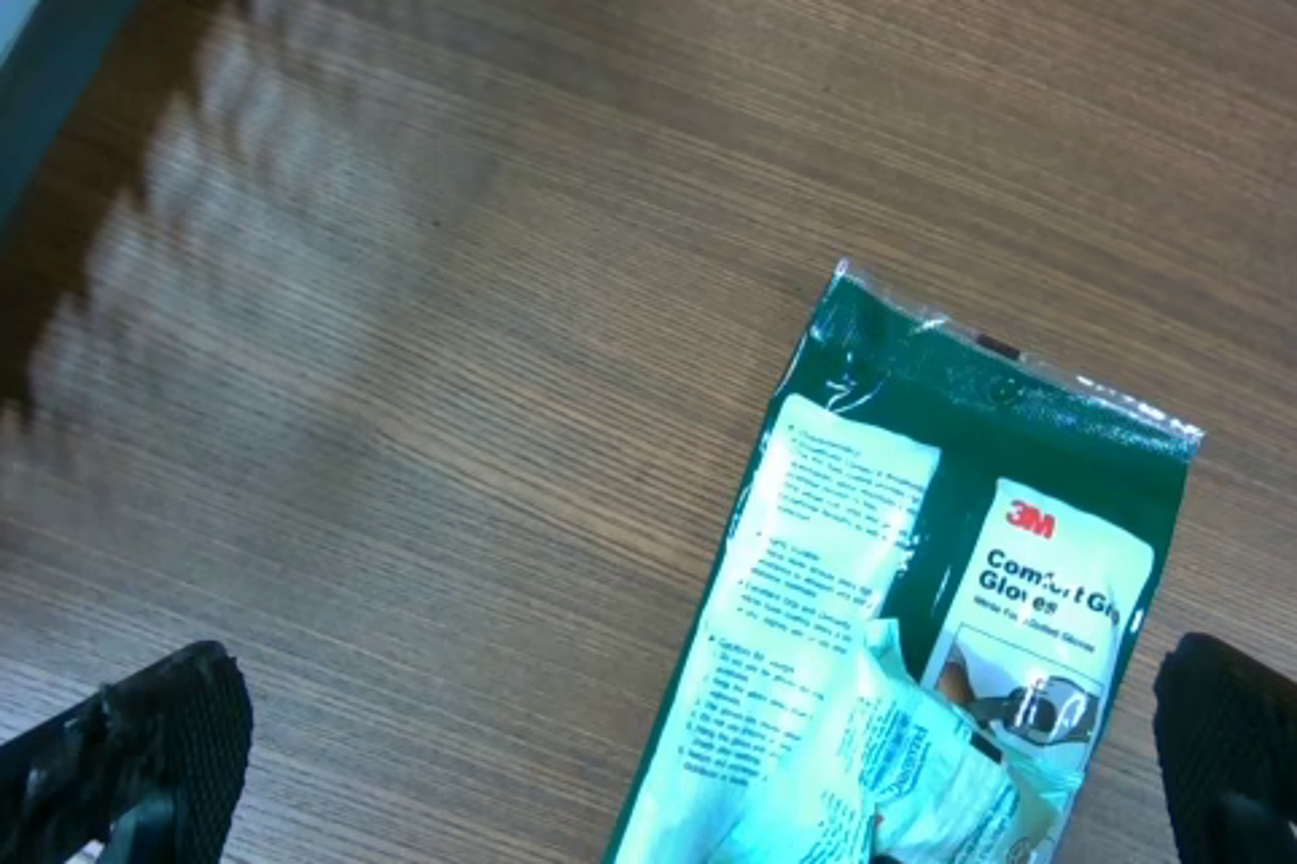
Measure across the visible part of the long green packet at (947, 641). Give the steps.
Actual size ≈ 12.9 cm
Edge pixels: (717, 558), (1111, 701)
Size in pixels = √((1111 - 717)² + (701 - 558)²) = 419 px
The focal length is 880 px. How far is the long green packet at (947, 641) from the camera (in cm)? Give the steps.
Depth = focal length × actual size / size in pixels = 880 × 12.9 / 419 = 27.1 cm
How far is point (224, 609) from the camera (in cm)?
25.9
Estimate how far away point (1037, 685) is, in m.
0.262
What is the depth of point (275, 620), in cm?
26.0
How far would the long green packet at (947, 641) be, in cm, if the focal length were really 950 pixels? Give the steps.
Depth = focal length × actual size / size in pixels = 950 × 12.9 / 419 = 29.2 cm
